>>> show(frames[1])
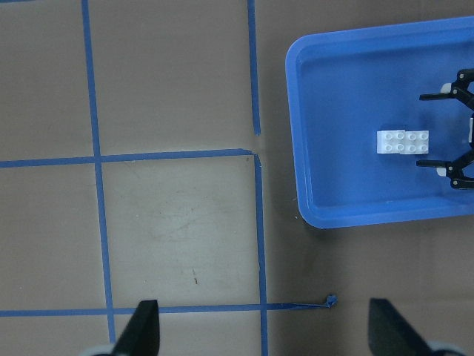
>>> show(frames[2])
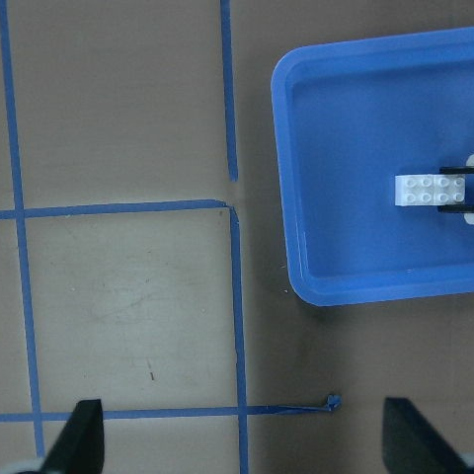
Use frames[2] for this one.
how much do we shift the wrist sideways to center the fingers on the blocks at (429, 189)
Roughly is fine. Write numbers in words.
Twenty-two centimetres to the right
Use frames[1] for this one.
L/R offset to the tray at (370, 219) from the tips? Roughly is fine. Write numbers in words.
Seventeen centimetres to the right
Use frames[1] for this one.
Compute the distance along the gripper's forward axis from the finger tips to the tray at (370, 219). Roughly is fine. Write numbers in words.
Thirty-two centimetres
